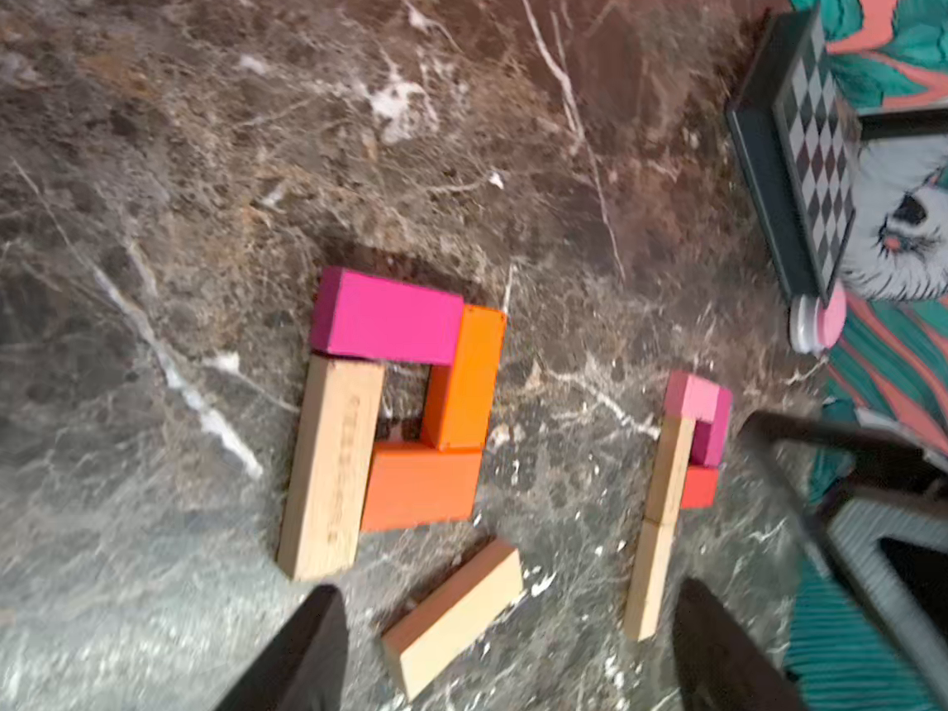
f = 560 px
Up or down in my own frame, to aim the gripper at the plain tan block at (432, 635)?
down

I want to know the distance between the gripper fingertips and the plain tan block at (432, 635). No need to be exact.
18 cm

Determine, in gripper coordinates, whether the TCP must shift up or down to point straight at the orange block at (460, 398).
down

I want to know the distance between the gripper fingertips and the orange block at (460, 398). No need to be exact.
15 cm

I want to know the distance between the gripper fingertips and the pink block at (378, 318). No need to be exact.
13 cm

